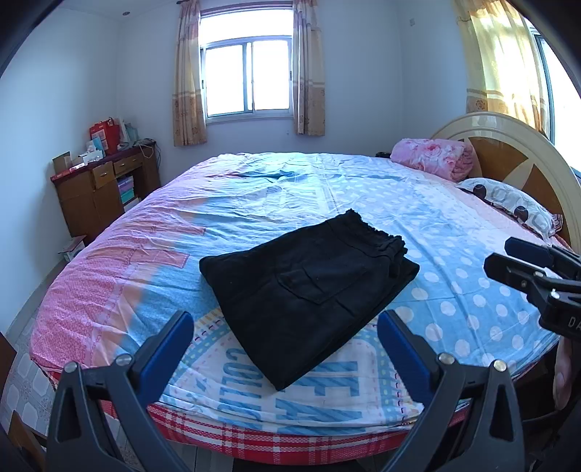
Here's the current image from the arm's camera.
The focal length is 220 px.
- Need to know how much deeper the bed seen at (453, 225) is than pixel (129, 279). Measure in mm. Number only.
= 185
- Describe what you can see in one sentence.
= A dark folded garment lies on a bed with a colourful patterned sheet in a bedroom with pale blue walls, a curtained window and a wooden cabinet, with black gripper fingers at the edges of the view.
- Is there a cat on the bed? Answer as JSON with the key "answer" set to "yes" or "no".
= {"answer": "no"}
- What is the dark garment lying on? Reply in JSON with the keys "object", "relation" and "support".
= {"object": "dark garment", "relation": "on", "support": "bed"}
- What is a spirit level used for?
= A spirit level is used to check whether a surface is perfectly horizontal or vertical.
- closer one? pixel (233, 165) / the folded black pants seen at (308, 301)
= folded black pants seen at (308, 301)
